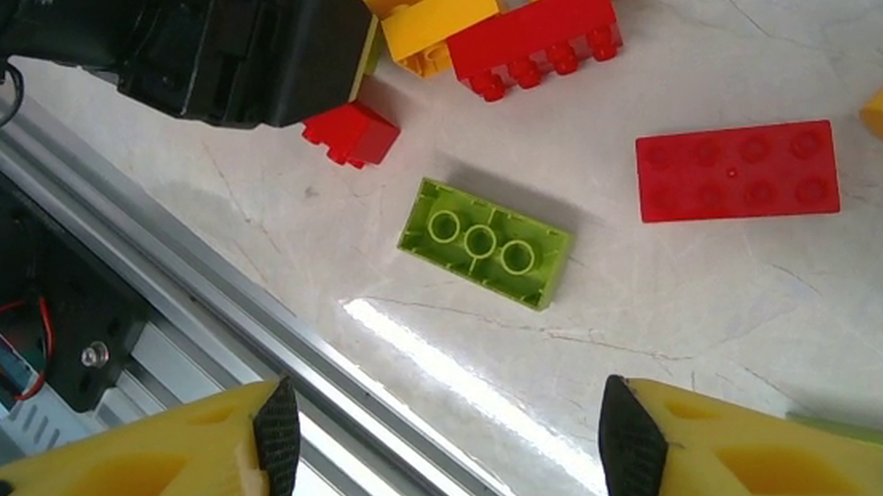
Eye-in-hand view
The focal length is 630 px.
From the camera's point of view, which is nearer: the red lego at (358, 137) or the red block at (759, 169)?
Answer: The red block.
